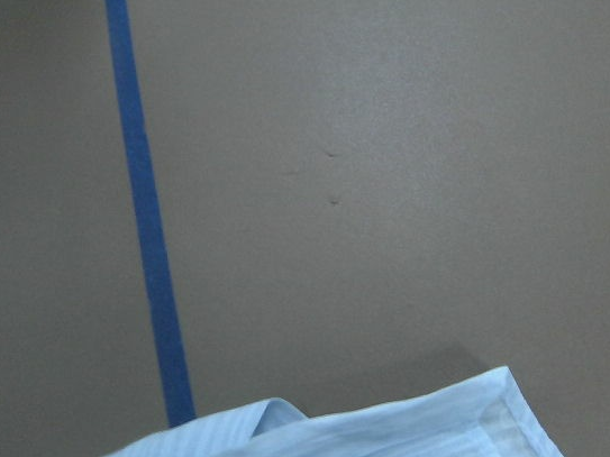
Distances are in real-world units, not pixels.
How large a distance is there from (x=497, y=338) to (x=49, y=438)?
6.51 inches

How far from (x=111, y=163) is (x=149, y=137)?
19mm

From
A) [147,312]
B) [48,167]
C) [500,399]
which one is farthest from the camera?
[48,167]

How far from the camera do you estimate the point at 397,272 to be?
200 mm

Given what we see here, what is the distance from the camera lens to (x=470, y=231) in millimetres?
204

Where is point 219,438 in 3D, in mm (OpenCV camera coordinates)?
(-28, 69, 169)

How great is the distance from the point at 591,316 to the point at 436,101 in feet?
0.345

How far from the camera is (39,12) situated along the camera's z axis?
9.84 inches

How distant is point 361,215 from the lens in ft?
0.684

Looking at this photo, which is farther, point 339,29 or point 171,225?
point 339,29

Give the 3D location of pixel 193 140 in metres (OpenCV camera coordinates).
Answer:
(-0.048, -0.037, 0.223)

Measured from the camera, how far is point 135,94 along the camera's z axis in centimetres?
23.2

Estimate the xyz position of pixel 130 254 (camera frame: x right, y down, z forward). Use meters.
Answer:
(-0.069, 0.010, 0.206)

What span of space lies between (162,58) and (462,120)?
13.6cm

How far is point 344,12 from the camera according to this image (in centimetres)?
24.3

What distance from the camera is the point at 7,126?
0.228 metres

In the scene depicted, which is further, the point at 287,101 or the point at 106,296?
the point at 287,101

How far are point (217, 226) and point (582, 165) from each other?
150mm

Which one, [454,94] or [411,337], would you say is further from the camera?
[454,94]

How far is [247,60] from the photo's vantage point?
0.774 ft

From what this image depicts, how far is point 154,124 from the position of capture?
226 millimetres

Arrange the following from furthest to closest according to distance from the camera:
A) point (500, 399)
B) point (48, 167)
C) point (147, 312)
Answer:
point (48, 167)
point (147, 312)
point (500, 399)

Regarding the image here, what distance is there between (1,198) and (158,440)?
123mm
